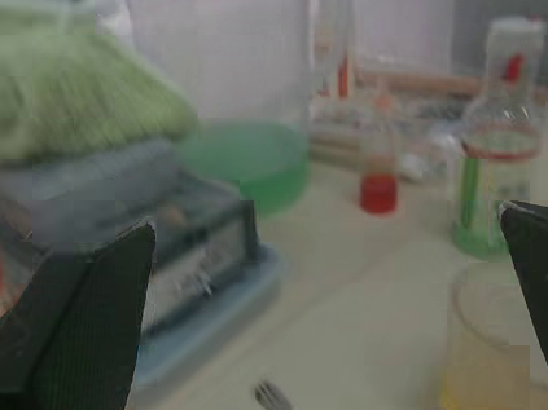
Depth to the white cap at (521, 34), please.
~36.6 cm.

Ignore everything else; how wide is the white cap at (521, 34)?
~3.9 cm.

Where along the depth axis is the bottle at (502, 128), counting from the camera?
~39.2 cm.

In the actual world, the white cap at (521, 34) is how far from the bottle at (502, 128)?
~7.1 cm.

